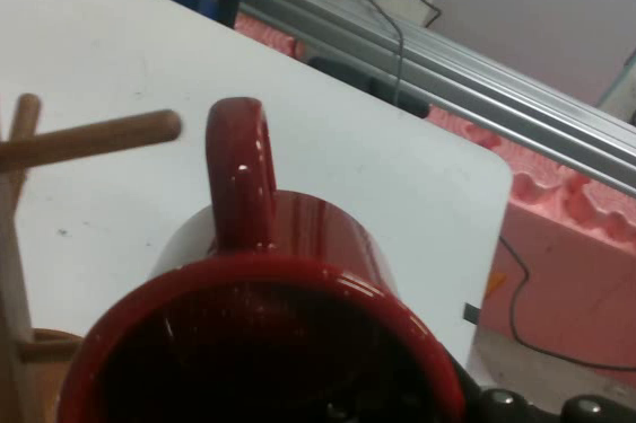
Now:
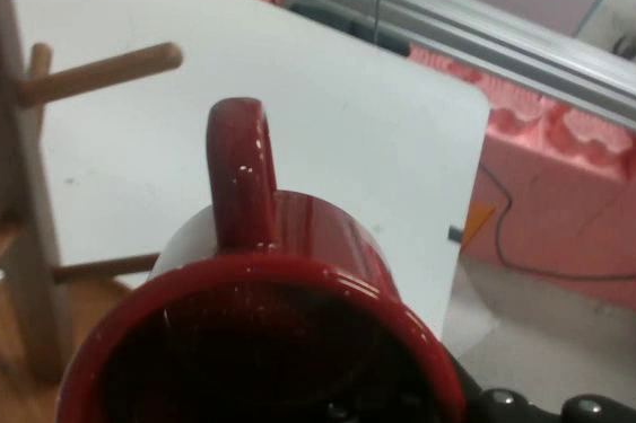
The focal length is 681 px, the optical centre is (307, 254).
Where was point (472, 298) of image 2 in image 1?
[480, 370]
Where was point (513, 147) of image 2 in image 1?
[530, 215]
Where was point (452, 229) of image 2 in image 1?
[468, 307]
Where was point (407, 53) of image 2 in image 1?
[425, 114]
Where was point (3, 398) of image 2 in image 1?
out of view
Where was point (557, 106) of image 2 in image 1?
[577, 176]
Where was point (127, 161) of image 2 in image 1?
[125, 213]
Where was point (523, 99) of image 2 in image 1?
[542, 167]
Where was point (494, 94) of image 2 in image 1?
[512, 159]
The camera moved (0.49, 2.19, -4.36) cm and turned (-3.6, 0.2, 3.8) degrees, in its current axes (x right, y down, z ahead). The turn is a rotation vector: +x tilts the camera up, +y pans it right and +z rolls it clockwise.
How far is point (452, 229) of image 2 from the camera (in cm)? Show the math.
Match in image 1: (468, 307)
Lens distortion: small
Corrected for the turn = (468, 307) rotated by (3.6, -0.2, -3.8) degrees = (467, 253)
Disparity in y = 253 - 229 = 24 px
Pixels from centre = 253 - 254 = -1 px
Depth = (focal length * move down - pixels from centre * move ahead) / disparity = (681 * 2.19 - (-1) * (-4.36)) / 24 = (1491.39 - 4.36) / 24 = 1487.03 / 24 = 62.0 cm
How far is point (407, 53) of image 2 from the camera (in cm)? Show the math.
Match in image 1: (425, 114)
Lens distortion: small
Corrected for the turn = (425, 114) rotated by (3.6, -0.2, -3.8) degrees = (413, 61)
Disparity in y = 61 - 53 = 8 px, too small to triangulate
Depth ~ 103.3 cm
